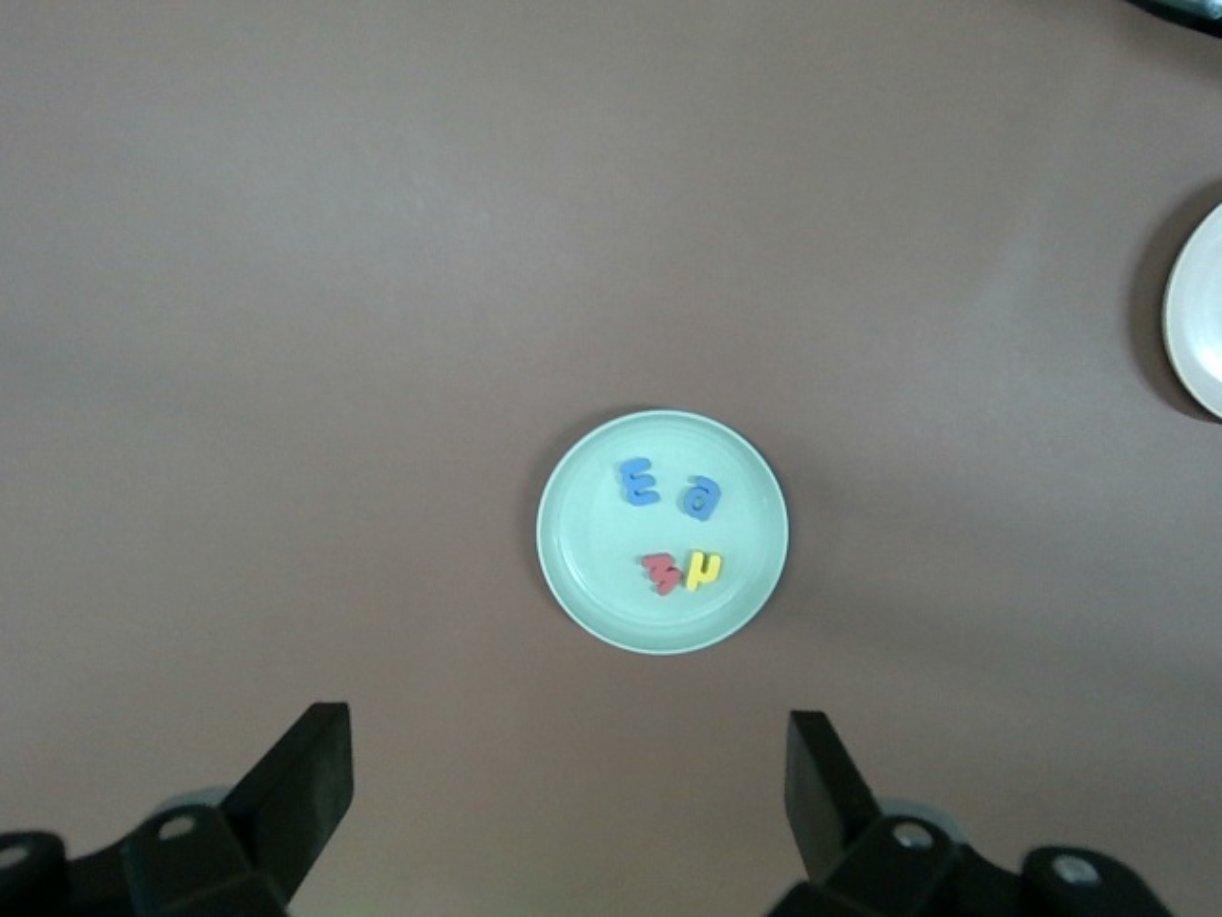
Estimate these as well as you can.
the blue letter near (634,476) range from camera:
24 in
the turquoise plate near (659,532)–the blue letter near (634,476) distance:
2 in
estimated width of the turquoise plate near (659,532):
8 in
